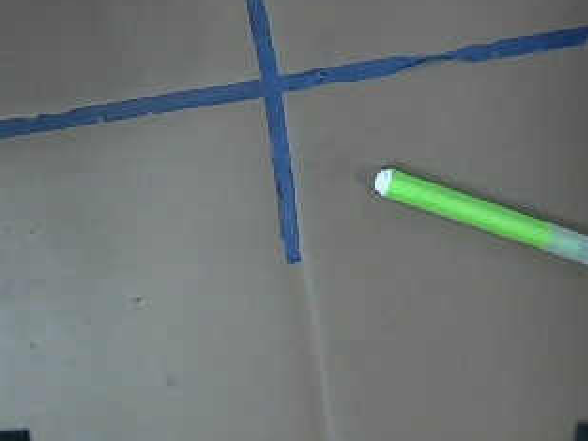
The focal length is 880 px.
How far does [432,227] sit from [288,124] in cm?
10.0

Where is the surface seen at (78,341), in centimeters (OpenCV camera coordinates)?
(-12.4, 6.9, 51.1)

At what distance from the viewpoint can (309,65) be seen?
0.481m

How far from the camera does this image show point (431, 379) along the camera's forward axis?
52.3 cm

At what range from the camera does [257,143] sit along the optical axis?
490mm

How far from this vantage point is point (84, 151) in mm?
488

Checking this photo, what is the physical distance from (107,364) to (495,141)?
25.4 cm

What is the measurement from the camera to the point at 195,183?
0.494 metres

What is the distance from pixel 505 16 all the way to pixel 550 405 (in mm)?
224

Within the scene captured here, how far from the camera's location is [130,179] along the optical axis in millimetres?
492

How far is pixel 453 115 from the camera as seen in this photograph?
1.607 ft

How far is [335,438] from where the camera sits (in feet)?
1.734

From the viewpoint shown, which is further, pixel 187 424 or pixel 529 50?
pixel 187 424

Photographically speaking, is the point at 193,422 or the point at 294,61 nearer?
the point at 294,61

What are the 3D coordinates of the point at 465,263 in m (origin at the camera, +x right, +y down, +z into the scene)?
(0.096, 0.023, 0.508)

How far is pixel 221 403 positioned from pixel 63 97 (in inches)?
7.80

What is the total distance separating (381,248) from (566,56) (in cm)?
14.7

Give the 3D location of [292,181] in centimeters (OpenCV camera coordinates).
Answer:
(-0.1, -2.2, 49.5)

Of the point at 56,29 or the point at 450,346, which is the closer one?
the point at 56,29

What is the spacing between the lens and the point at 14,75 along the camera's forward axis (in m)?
0.477

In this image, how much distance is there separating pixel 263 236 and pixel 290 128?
0.208 feet
